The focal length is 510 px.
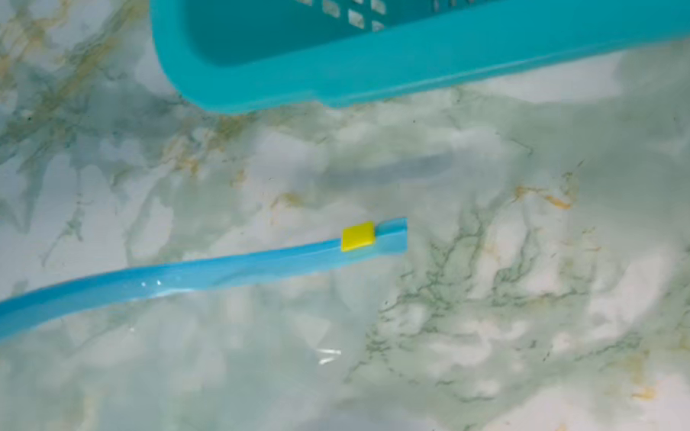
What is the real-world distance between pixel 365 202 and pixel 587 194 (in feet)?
0.350

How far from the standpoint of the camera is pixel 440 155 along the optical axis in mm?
234

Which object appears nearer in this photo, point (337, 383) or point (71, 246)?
point (337, 383)

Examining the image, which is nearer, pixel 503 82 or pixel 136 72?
pixel 503 82

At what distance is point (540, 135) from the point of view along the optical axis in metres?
0.207

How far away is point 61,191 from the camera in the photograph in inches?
15.19

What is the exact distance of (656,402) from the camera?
0.175 m

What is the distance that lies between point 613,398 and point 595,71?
12.6 centimetres

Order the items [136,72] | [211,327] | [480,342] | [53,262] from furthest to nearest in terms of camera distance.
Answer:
1. [53,262]
2. [136,72]
3. [211,327]
4. [480,342]

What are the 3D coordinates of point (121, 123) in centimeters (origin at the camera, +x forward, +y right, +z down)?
(35.9, -12.8, -5.3)

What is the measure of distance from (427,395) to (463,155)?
0.339 ft

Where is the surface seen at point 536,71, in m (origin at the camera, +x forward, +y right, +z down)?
(0.209, 0.084, -0.059)

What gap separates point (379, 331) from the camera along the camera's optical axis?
247 mm

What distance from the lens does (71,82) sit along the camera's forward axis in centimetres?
38.8

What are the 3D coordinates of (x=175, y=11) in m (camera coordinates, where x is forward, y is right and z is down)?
(0.173, -0.048, -0.058)

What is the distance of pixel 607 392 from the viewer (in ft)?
0.609

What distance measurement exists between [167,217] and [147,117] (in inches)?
2.35

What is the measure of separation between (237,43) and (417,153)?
9.6 centimetres

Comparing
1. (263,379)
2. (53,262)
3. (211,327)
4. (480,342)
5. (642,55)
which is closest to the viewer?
(642,55)

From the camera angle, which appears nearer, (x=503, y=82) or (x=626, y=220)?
(x=626, y=220)

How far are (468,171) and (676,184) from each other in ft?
0.289

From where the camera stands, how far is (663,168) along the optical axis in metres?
0.177

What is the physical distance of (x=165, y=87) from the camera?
13.34 inches
